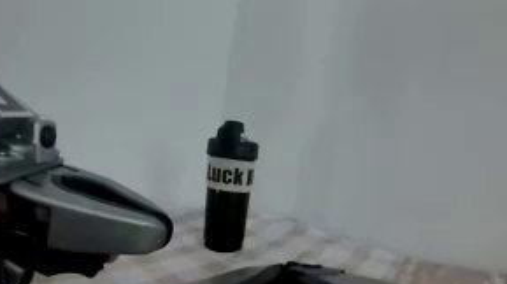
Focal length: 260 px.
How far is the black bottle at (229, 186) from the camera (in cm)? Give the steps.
True span ≈ 7.1 cm
Edges: (207, 185), (251, 187)
Apparent span = √((251 − 207)² + (187 − 185)²) = 44 px
Depth = focal length × true span ÷ apparent span = 260 × 7.1 ÷ 44 = 42.0 cm
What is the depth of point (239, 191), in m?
0.417
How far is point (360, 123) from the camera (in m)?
0.550
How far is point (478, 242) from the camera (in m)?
0.400
